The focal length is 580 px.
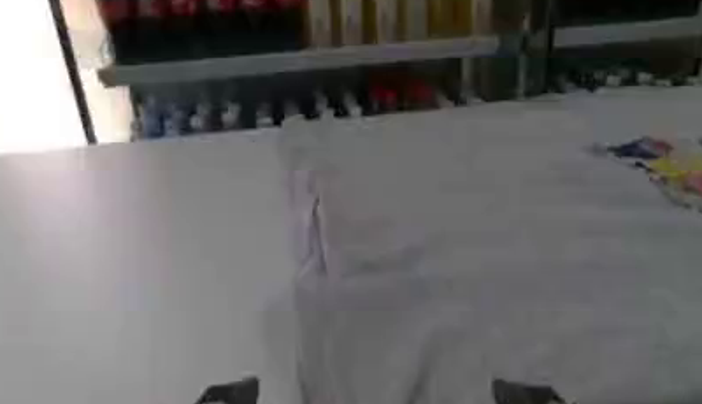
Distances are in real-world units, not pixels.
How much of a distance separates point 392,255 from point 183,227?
152 millimetres

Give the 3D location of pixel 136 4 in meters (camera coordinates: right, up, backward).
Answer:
(-0.449, 0.409, -1.233)

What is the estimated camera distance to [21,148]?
197.2 cm

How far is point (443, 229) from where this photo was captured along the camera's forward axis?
384 mm

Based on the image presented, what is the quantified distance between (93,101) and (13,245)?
1.720m

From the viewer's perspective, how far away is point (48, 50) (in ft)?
6.117

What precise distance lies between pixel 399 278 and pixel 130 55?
1.136 m

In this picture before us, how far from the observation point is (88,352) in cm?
28.2

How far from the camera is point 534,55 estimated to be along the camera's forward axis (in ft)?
4.255

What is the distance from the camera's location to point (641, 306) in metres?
0.294

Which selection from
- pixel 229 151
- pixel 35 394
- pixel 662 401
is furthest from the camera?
pixel 229 151

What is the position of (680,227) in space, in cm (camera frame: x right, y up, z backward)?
(20.9, -1.7, -36.9)

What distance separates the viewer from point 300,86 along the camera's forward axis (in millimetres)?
1544

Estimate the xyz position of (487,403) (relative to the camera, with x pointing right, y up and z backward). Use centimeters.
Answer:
(5.7, -8.5, -23.8)

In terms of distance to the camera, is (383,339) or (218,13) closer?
(383,339)

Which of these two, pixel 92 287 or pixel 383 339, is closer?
pixel 383 339

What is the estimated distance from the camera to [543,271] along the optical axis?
331mm

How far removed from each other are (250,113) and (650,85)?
38.61 inches

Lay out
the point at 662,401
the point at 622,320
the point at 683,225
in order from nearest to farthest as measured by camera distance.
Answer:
the point at 662,401
the point at 622,320
the point at 683,225

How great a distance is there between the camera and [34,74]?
1.887m

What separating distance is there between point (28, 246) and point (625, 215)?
15.85 inches

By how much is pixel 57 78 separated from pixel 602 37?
64.12 inches
